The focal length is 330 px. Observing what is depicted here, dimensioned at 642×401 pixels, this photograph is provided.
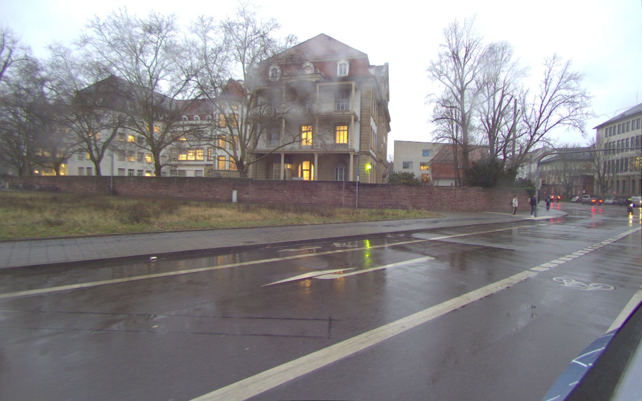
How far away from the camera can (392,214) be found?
1982 centimetres

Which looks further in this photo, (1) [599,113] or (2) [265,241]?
(1) [599,113]

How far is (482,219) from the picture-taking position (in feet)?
67.4

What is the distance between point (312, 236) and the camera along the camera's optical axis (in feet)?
36.4

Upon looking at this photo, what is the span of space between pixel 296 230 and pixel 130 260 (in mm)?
5983

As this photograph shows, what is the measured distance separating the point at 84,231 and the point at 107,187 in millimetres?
35176

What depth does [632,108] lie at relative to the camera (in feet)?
259

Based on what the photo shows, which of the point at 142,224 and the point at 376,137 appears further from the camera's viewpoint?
the point at 376,137

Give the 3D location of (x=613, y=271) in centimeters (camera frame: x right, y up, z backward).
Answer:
(629, -152, -704)

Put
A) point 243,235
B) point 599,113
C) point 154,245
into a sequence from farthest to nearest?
point 599,113, point 243,235, point 154,245

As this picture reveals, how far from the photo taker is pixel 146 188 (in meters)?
36.8

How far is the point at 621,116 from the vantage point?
256 feet

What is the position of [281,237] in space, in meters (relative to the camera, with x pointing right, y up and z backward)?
(-1.12, -1.26, -10.60)

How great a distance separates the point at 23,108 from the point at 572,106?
58.7 m

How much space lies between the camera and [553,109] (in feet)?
103

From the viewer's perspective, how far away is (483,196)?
31997 mm

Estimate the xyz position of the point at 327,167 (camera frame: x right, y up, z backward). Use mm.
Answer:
(1414, 3702, -43497)

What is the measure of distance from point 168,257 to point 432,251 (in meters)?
6.86

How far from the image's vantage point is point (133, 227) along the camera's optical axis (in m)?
10.5

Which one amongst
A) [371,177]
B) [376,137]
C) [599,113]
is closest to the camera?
[599,113]

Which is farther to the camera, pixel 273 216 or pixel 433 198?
pixel 433 198

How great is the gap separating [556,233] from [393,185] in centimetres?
1599

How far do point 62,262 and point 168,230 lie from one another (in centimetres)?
402
